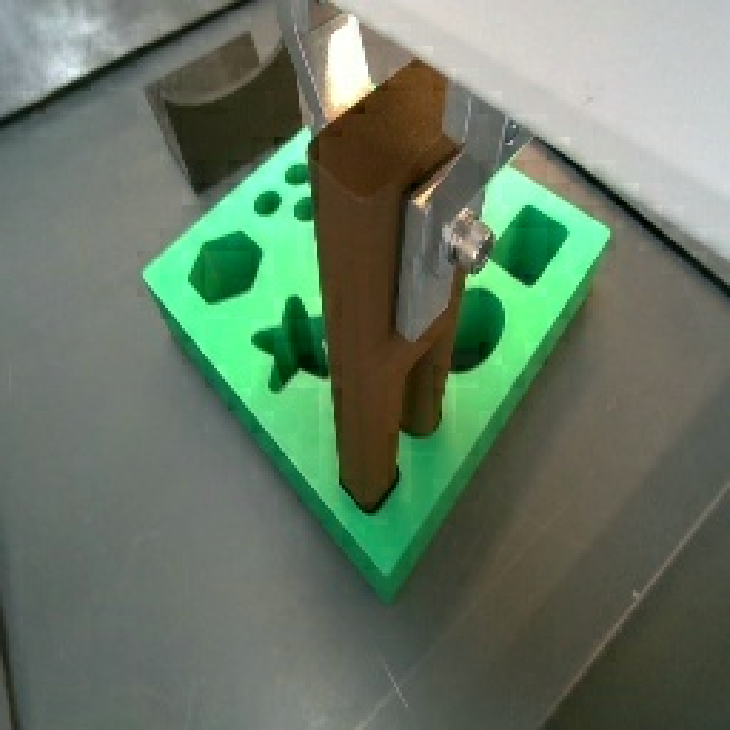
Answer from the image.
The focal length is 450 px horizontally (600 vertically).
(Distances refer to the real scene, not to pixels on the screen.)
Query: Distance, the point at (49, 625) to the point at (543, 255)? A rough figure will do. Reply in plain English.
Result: About 0.37 meters apart.
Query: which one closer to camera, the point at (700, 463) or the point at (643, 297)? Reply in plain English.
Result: Should be the point at (700, 463).
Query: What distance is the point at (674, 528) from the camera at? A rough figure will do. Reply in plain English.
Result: Its depth is about 0.26 meters.
